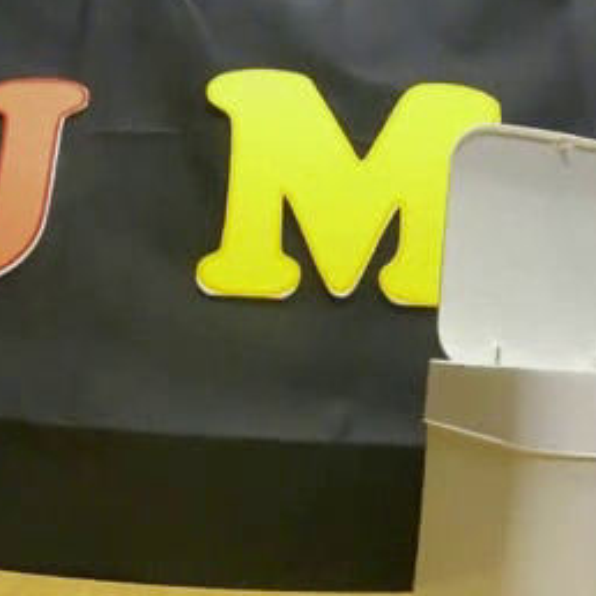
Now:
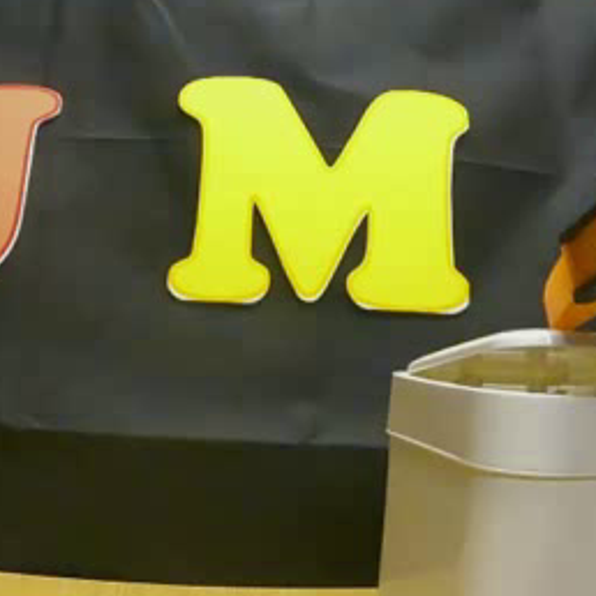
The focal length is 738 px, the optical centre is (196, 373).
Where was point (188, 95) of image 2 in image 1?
[216, 89]
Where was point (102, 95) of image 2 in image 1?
[130, 89]
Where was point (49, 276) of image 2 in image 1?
[75, 270]
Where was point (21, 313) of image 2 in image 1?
[46, 307]
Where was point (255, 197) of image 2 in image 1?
[285, 191]
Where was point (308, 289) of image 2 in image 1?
[339, 284]
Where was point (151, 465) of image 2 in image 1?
[178, 463]
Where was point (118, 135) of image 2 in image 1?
[146, 128]
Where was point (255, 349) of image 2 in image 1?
[283, 345]
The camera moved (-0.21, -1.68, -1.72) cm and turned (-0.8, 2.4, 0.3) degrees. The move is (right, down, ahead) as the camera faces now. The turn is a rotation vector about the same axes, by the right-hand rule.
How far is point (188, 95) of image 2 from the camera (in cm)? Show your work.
Match in image 1: (216, 89)
Lens distortion: too large to triangulate
Estimated depth ≈ 83.2 cm
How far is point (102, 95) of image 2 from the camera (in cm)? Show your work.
Match in image 1: (130, 89)
Lens distortion: too large to triangulate
Estimated depth ≈ 83.0 cm
